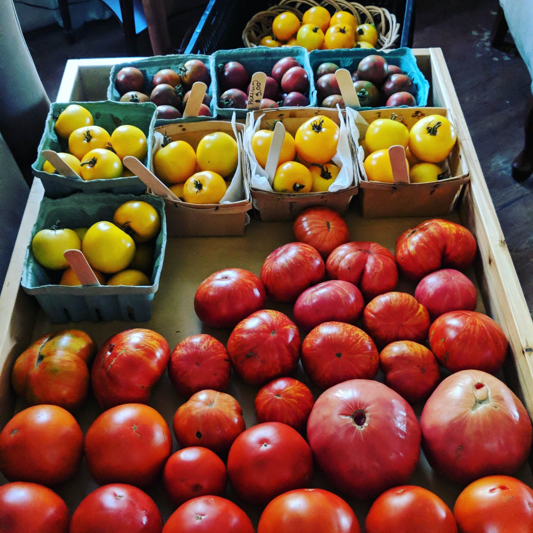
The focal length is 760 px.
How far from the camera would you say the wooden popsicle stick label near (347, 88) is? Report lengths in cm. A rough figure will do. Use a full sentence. The depth of the wooden popsicle stick label near (347, 88) is 83 cm.
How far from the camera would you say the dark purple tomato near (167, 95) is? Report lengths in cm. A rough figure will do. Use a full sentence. The depth of the dark purple tomato near (167, 95) is 89 cm.
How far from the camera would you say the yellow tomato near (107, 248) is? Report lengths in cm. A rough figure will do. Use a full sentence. The depth of the yellow tomato near (107, 248) is 70 cm.
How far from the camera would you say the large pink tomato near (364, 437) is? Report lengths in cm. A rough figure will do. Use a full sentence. The depth of the large pink tomato near (364, 437) is 58 cm.
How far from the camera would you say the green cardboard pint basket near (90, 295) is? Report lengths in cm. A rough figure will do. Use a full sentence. The depth of the green cardboard pint basket near (90, 295) is 69 cm.
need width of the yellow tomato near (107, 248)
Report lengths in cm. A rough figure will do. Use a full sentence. The real-world width of the yellow tomato near (107, 248) is close to 4 cm.
